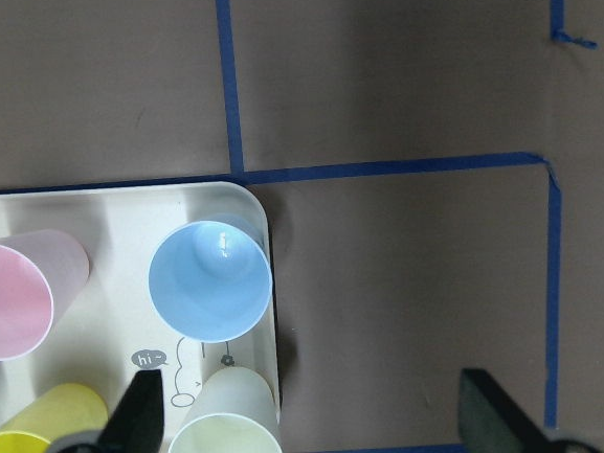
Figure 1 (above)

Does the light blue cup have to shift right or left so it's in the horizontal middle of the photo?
right
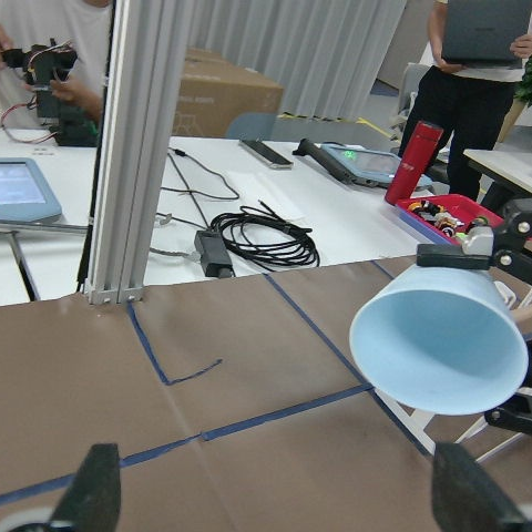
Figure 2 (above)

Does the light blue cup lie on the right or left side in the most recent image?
right
